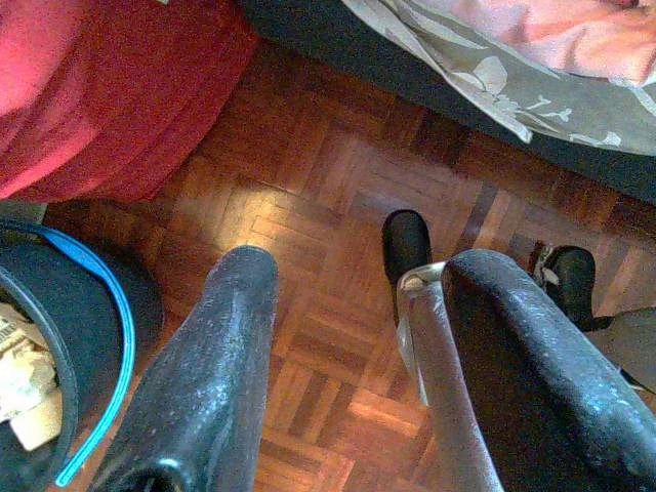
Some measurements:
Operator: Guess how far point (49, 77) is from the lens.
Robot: 326 millimetres
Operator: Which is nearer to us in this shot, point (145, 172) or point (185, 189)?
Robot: point (145, 172)
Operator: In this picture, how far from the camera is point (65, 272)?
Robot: 454 millimetres
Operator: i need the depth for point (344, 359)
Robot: 680 millimetres
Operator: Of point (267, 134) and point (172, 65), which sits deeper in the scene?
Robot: point (267, 134)
